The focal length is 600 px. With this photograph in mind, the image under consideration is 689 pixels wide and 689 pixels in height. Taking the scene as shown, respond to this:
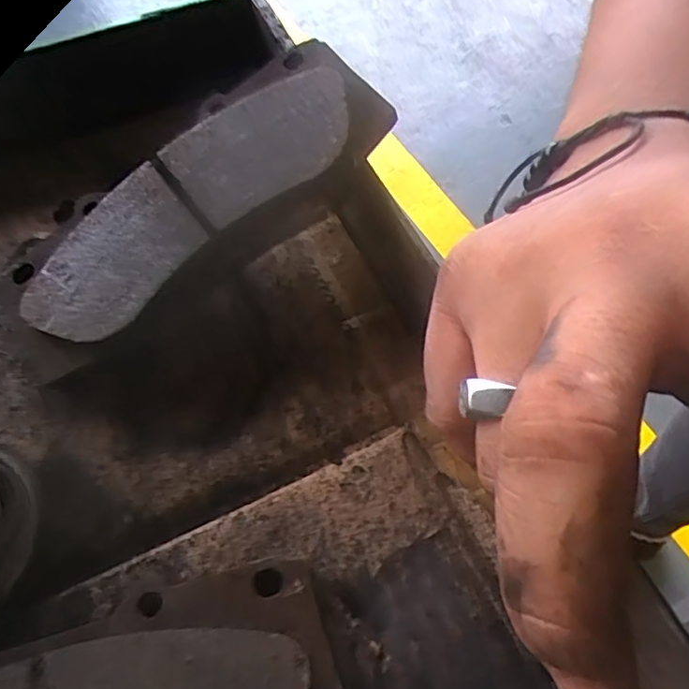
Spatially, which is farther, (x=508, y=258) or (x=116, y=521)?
(x=116, y=521)

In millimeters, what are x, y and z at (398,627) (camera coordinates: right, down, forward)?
(15, 79, 166)

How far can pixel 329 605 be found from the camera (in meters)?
0.17

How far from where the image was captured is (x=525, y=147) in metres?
1.45

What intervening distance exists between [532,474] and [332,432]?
0.349 feet

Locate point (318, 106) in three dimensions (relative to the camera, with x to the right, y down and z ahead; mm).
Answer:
(-8, -76, 190)

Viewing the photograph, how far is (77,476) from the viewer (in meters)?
0.18

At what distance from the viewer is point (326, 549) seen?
175 millimetres

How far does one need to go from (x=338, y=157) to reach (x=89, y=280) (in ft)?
0.29

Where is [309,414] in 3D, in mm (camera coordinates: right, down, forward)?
(-11, 23, 194)

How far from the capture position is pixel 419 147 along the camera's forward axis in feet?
4.72

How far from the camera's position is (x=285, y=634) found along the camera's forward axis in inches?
6.19

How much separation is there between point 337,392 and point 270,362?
25 millimetres

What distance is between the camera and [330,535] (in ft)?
0.58

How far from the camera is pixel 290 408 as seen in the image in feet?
0.64

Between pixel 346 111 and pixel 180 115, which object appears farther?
pixel 180 115

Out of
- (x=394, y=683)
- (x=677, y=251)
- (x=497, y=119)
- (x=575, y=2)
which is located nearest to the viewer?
(x=677, y=251)

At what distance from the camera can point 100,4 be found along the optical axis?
6.517 ft

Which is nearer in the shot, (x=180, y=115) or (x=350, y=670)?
(x=350, y=670)

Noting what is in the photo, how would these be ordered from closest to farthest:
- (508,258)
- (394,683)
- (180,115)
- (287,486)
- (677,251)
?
(677,251) < (508,258) < (394,683) < (287,486) < (180,115)

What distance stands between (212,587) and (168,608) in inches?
0.50

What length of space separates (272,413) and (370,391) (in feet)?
0.11

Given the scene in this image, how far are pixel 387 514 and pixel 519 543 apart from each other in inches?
3.58
